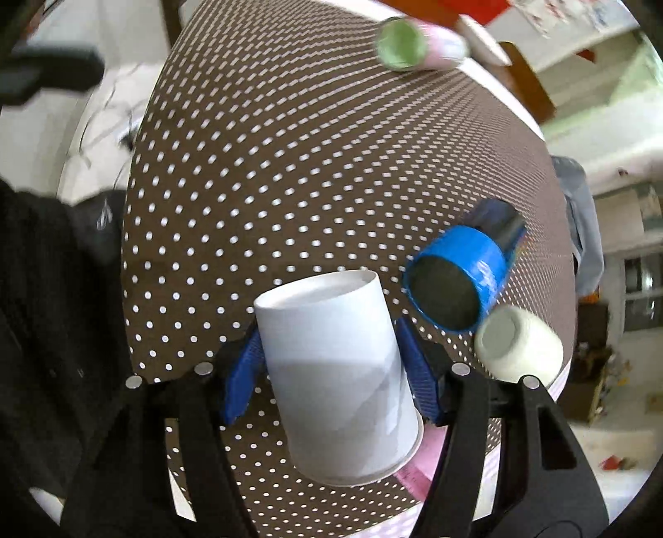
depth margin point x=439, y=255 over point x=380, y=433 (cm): 6.9
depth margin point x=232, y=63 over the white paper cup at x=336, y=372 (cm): 7.2
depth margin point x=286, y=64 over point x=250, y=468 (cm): 5.4
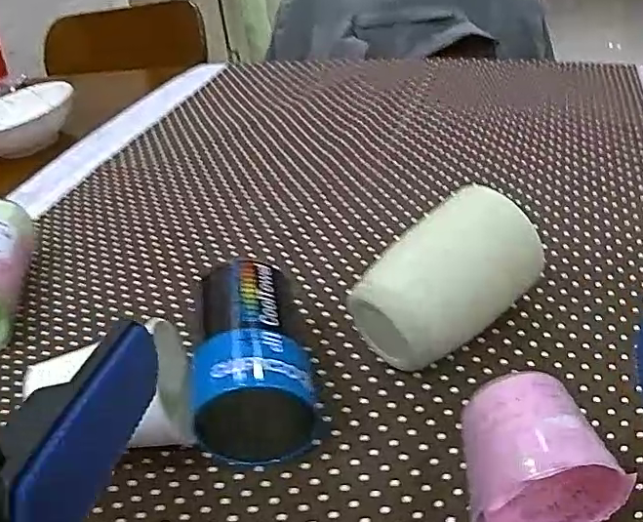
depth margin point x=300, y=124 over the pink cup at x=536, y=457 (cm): 43.9
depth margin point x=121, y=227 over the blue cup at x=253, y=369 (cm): 25.2
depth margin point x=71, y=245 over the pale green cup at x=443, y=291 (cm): 21.0
